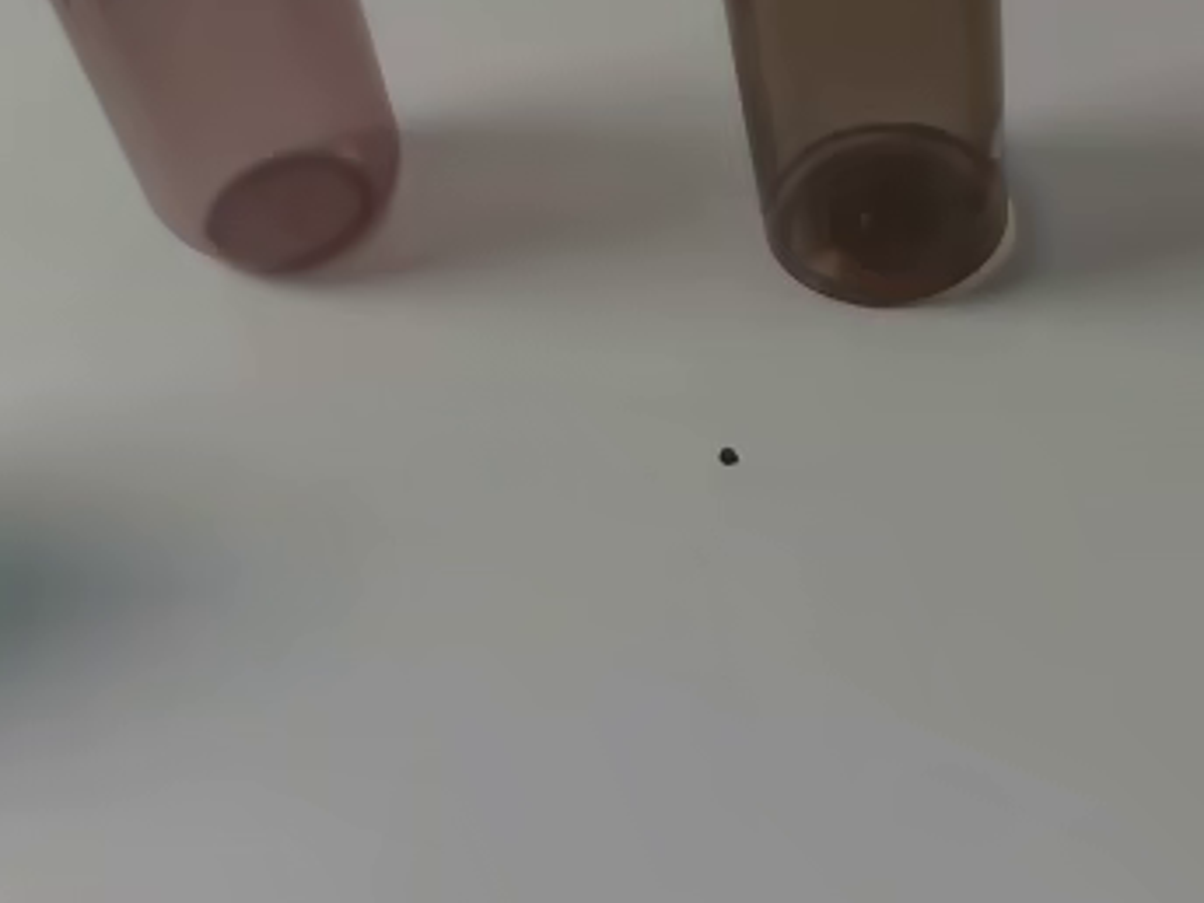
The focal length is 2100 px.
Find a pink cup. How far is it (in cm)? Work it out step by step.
Position in the image: (211, 40)
Edge pixels: (92, 84), (361, 7)
Size in pixels = sqrt((361 - 92)**2 + (84 - 7)**2) = 280 px
True size ~ 6.1 cm
Depth = focal length * true size / size in pixels = 2100 * 6.1 / 280 = 45.8 cm
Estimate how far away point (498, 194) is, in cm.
52.3
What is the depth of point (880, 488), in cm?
45.2
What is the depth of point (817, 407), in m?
0.468
